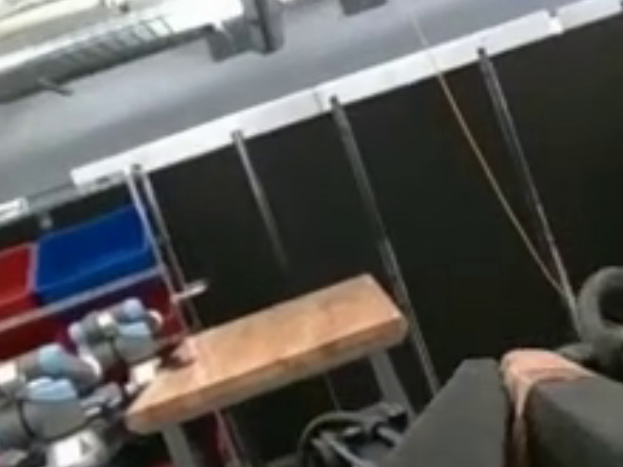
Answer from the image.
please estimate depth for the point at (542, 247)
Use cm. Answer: 458.8 cm from the camera.
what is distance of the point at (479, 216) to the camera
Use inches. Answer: 181.1 in, roughly.
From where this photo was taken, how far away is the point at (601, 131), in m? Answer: 4.608 m from the camera.
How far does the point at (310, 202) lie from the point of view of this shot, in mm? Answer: The point at (310, 202) sits about 4598 mm away.
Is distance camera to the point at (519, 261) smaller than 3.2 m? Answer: no
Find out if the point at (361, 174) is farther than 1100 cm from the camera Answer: no
